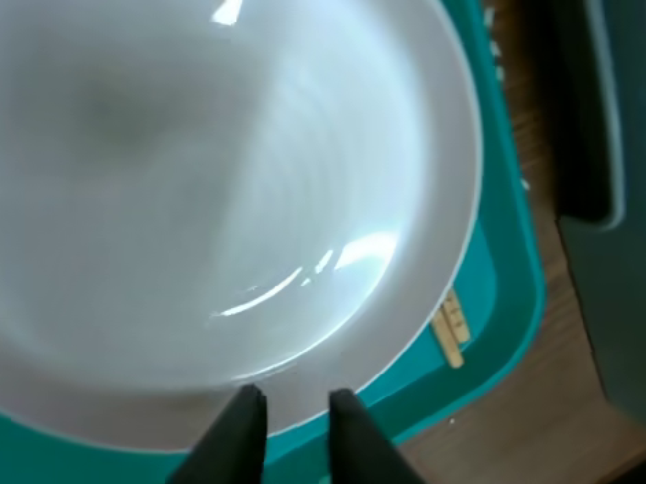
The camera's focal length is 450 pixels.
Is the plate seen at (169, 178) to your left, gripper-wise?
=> Yes.
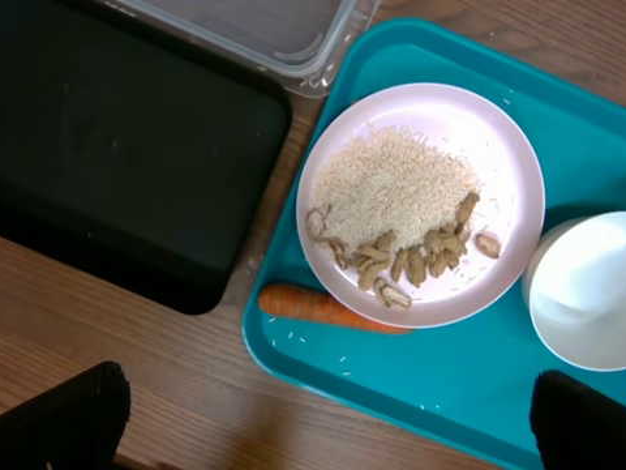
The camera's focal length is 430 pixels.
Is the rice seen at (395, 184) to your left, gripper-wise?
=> No.
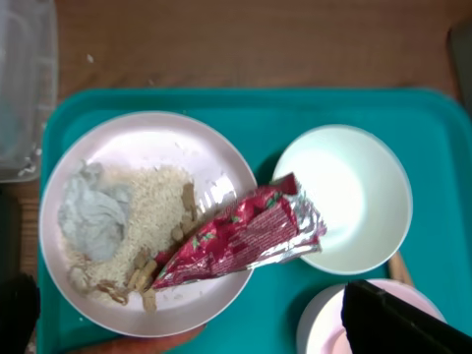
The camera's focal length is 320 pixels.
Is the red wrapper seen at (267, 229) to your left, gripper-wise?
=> No.
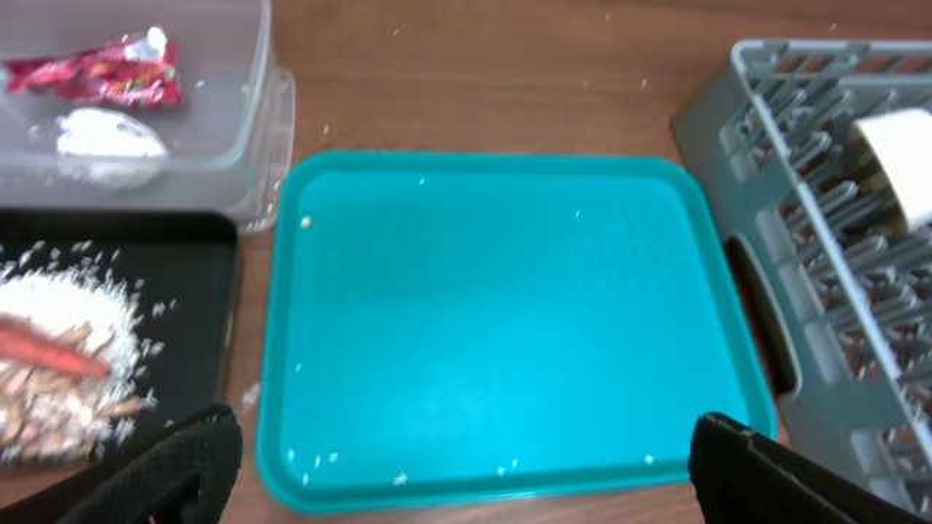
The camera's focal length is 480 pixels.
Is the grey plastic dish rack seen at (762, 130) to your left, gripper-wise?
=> No.
